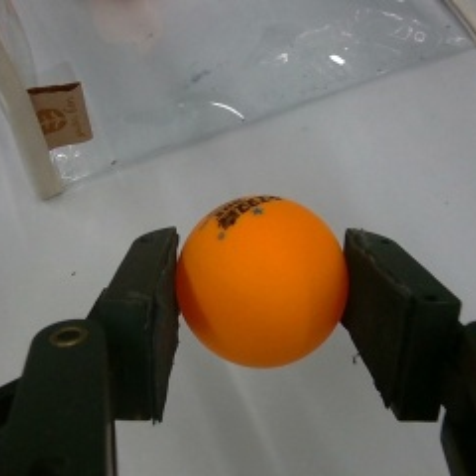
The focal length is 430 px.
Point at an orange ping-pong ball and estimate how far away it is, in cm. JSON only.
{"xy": [262, 280], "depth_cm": 7.2}
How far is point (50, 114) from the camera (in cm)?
14.8
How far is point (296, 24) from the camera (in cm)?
23.2
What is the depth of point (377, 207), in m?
0.192
